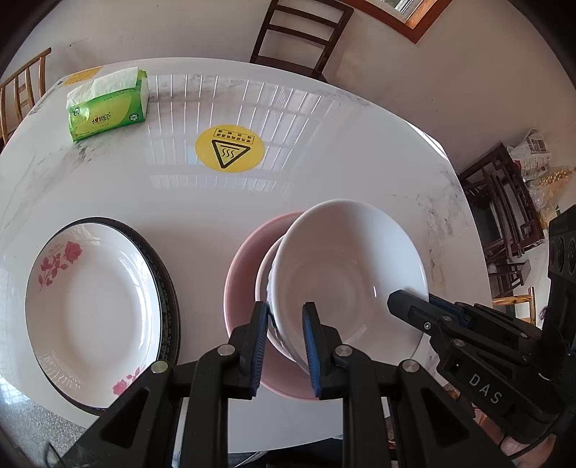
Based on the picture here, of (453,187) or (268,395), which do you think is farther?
(453,187)

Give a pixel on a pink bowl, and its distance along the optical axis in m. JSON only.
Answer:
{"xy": [245, 259], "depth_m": 0.148}

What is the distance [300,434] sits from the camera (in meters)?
0.184

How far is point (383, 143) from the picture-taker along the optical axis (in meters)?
0.421

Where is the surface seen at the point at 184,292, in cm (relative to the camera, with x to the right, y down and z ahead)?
(-10.0, 4.3, 20.3)

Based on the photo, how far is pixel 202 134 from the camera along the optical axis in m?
0.275

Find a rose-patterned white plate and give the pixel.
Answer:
[94,306]

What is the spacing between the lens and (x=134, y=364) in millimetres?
144

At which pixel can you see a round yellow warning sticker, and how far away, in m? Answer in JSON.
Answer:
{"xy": [229, 148], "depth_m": 0.280}

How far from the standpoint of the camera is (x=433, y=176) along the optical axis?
46.2 centimetres

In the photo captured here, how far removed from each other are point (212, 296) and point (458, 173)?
246.1cm

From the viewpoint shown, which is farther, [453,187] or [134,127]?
[453,187]

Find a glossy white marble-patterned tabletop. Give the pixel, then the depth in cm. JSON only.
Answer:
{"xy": [324, 187], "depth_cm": 30.7}

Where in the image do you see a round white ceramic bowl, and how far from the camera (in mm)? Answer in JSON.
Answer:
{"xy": [346, 274], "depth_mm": 167}

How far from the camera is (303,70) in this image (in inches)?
30.24

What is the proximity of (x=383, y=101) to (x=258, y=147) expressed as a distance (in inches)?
47.58

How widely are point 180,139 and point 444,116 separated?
1.675m

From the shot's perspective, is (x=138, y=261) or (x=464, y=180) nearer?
(x=138, y=261)

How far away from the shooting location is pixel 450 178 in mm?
514

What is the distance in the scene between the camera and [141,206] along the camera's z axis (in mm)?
214

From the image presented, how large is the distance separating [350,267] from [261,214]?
0.441 ft

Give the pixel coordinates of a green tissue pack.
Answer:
(108, 108)

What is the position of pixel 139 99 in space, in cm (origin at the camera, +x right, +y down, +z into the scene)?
(-20.6, -21.3, 21.0)
